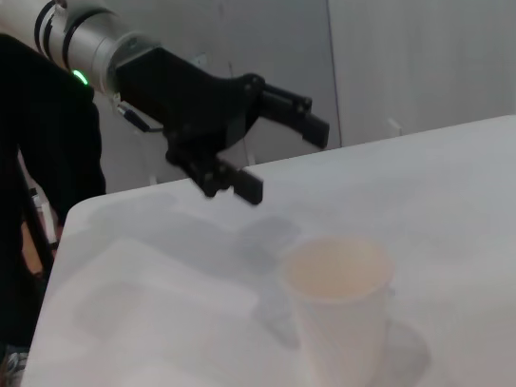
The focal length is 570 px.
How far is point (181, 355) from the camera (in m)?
0.428
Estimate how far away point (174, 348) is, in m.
0.435
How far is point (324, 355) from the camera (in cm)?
36.8
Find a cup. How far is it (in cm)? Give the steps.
Pixel: (337, 306)
Edges: (294, 311), (387, 311)
Span in pixels = 387 - 294 = 93 px
Actual span ≈ 6.0 cm
Distance from the camera = focal length * actual span / span in pixels = 570 * 6.0 / 93 = 36.8 cm
